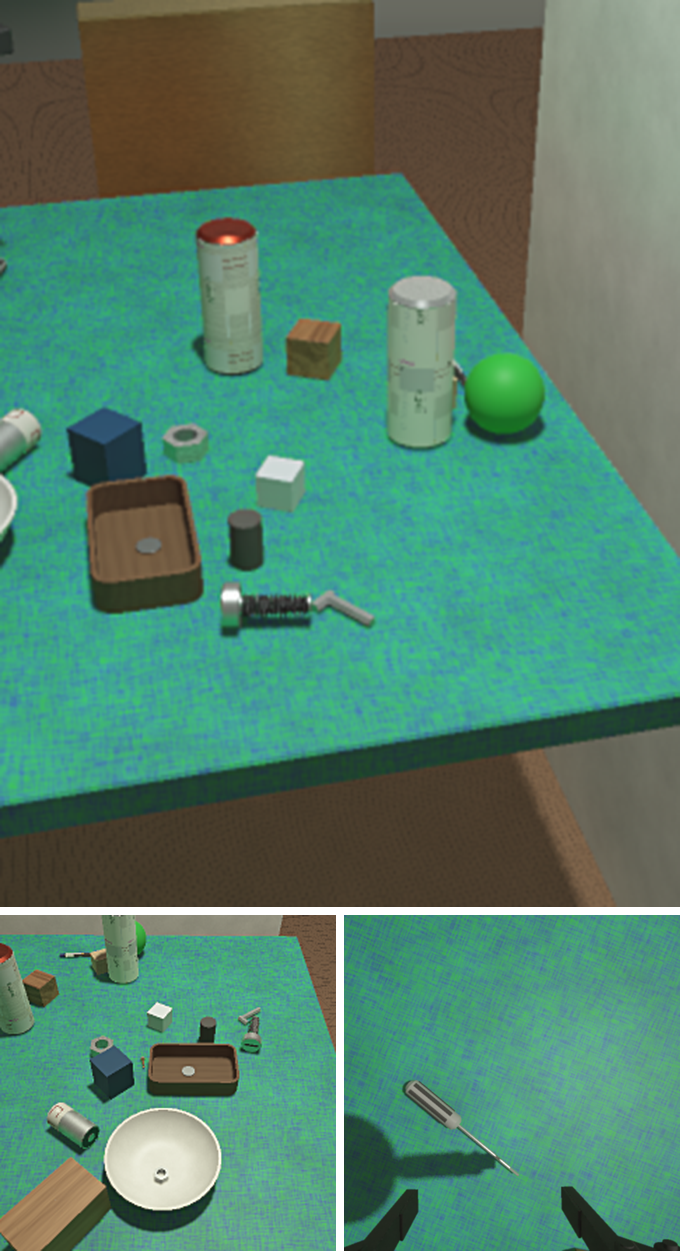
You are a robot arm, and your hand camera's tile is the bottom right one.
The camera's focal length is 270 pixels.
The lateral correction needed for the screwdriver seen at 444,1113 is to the left.
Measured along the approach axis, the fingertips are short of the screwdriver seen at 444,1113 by 3 in.
